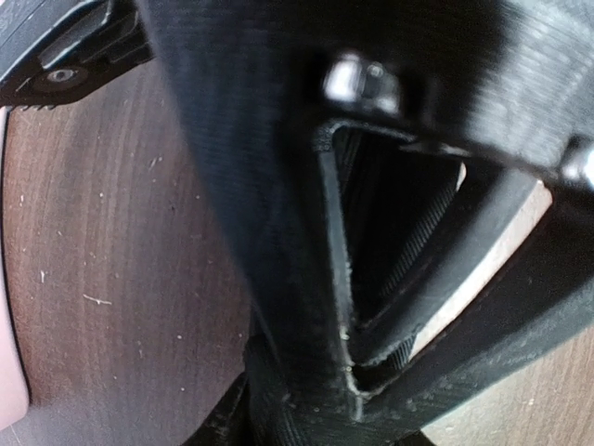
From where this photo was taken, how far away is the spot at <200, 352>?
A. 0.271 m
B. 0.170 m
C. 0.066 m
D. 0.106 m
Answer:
D
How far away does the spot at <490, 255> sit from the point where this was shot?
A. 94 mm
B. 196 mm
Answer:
A
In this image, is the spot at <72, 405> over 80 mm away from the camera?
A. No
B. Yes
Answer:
B
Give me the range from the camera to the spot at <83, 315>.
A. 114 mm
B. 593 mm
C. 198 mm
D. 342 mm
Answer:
A
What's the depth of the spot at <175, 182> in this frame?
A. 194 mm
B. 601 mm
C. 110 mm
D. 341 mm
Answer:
C
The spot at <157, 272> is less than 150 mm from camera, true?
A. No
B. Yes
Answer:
B
